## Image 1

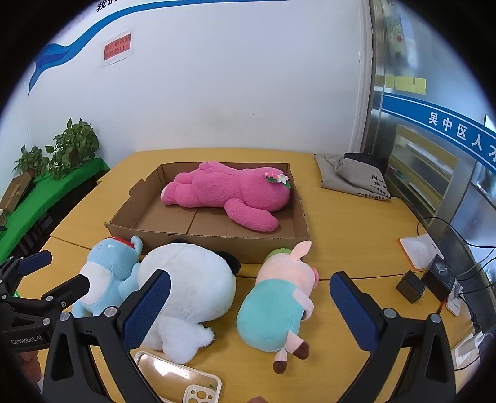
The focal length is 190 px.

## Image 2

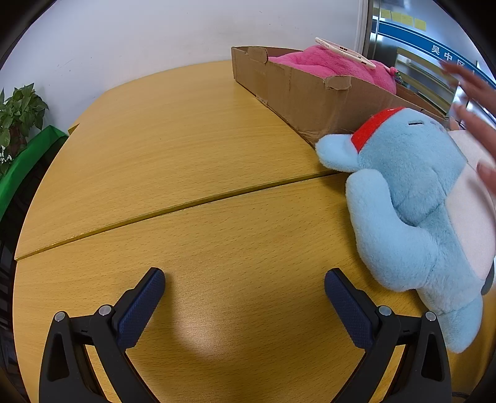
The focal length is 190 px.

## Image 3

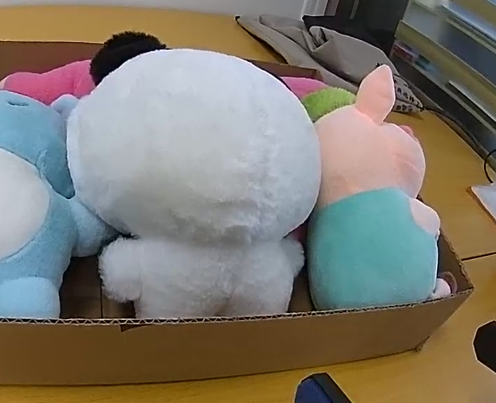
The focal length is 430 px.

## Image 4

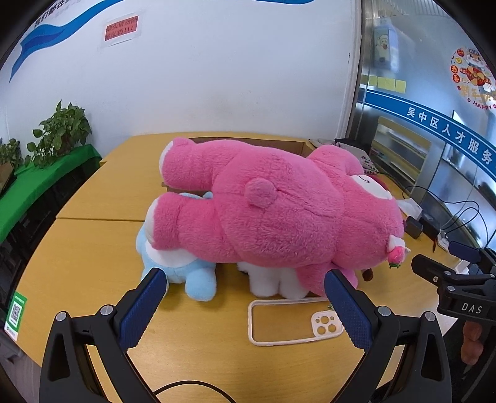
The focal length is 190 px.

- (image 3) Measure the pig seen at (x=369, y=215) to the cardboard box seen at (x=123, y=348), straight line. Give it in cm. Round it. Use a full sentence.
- The cardboard box seen at (x=123, y=348) lies at a distance from the pig seen at (x=369, y=215) of about 18 centimeters.
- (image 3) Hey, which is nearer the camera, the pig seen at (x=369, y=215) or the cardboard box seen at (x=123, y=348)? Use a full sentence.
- Weighing the pig seen at (x=369, y=215) against the cardboard box seen at (x=123, y=348) for camera distance, the nearer is the cardboard box.
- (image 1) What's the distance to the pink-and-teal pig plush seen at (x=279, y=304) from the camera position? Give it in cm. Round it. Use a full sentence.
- The pink-and-teal pig plush seen at (x=279, y=304) lies at roughly 23 centimeters from the camera.
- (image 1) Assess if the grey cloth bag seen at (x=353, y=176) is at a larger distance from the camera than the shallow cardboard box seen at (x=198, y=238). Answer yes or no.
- yes
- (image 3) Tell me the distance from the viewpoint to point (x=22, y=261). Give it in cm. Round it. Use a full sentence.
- The distance from the camera to point (x=22, y=261) comes out to 20 centimeters.
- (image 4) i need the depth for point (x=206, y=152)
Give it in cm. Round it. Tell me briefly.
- The depth of point (x=206, y=152) is 22 centimeters.
